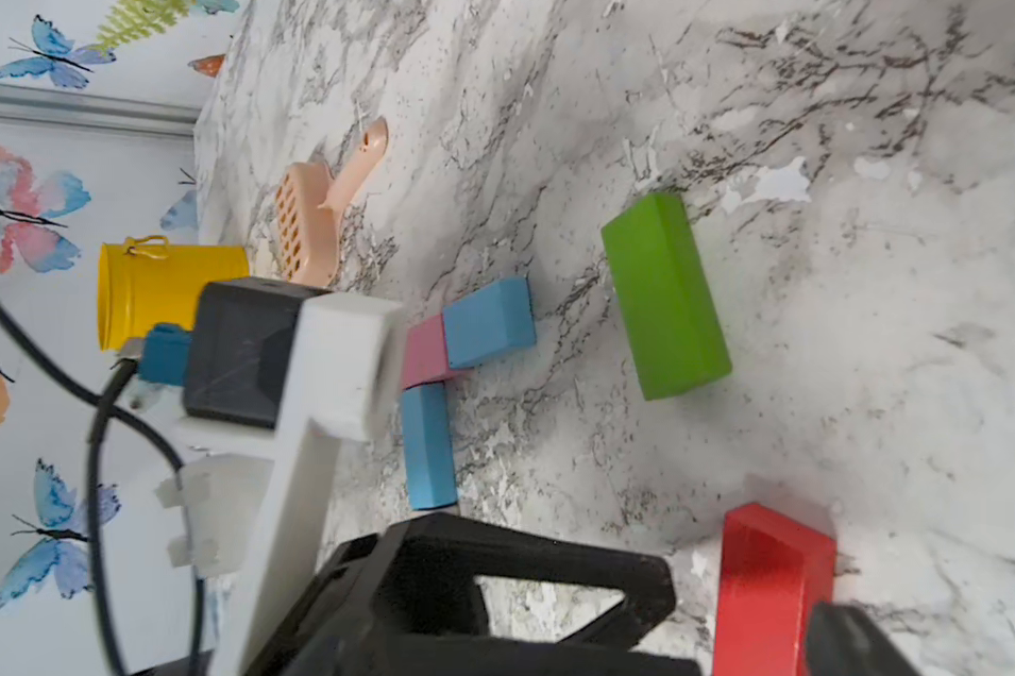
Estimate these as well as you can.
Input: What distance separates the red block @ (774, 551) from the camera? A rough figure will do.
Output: 20 cm
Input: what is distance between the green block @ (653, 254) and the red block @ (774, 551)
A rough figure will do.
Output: 9 cm
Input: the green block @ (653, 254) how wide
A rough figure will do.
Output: 3 cm
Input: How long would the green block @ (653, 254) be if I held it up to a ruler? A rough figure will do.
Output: 6 cm
